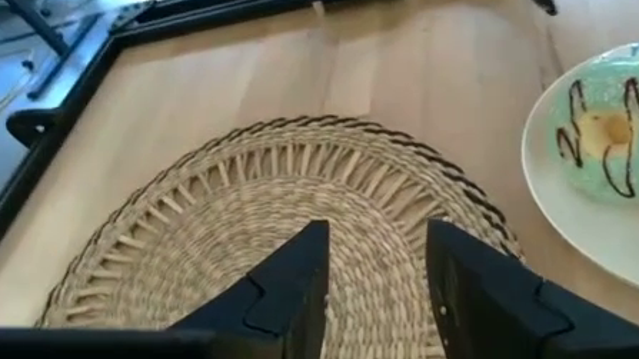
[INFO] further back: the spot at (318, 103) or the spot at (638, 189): spot at (318, 103)
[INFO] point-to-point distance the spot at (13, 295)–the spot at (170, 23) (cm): 38.4
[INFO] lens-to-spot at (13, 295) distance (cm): 44.6
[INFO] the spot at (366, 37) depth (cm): 48.9
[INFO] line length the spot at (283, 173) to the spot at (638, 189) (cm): 26.0
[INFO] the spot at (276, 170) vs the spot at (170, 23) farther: spot at (170, 23)
